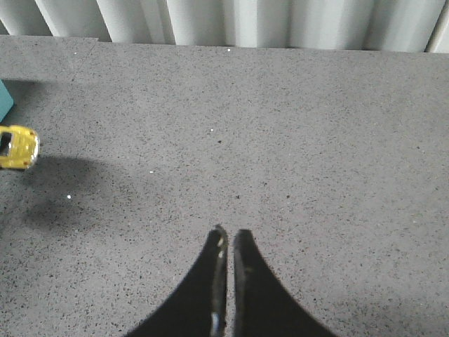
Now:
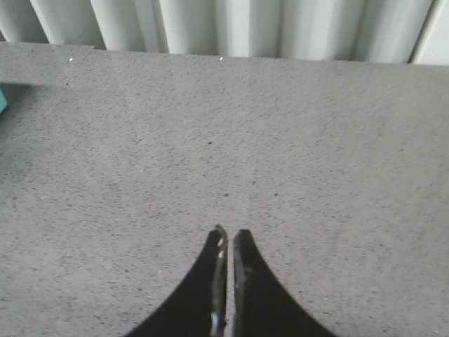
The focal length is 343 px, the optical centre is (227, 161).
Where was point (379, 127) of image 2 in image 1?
[395, 123]
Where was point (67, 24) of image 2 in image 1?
[70, 15]
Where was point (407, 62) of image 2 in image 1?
[424, 50]
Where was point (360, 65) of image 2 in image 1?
[374, 55]
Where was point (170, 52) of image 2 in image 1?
[176, 43]
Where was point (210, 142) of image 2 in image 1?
[219, 141]
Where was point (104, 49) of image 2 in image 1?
[109, 41]
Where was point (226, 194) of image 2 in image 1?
[238, 197]
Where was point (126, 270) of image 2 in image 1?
[140, 276]
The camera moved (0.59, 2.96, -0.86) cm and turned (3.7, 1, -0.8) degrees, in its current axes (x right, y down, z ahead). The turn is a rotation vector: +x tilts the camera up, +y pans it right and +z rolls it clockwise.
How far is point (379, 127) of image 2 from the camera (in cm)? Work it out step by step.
In image 1: (395, 123)
Lens distortion: small
Corrected for the turn = (395, 123) rotated by (-3.7, -1, 0.8) degrees = (387, 148)
Disparity in y = 148 - 127 = 21 px
Pixels from centre = 148 - 161 = -13 px
Depth = (focal length · move down - pixels from centre · move ahead) / disparity = (343 · 2.96 - (-13) · (-0.86)) / 21 = (1015.28 - 11.18) / 21 = 1004.1 / 21 = 47.8 cm
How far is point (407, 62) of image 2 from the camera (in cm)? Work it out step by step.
In image 1: (424, 50)
Lens distortion: small
Corrected for the turn = (424, 50) rotated by (-3.7, -1, 0.8) degrees = (414, 78)
Disparity in y = 78 - 62 = 16 px
Pixels from centre = 78 - 161 = -83 px
Depth = (focal length · move down - pixels from centre · move ahead) / disparity = (343 · 2.96 - (-83) · (-0.86)) / 16 = (1015.28 - 71.38) / 16 = 943.9 / 16 = 59.0 cm
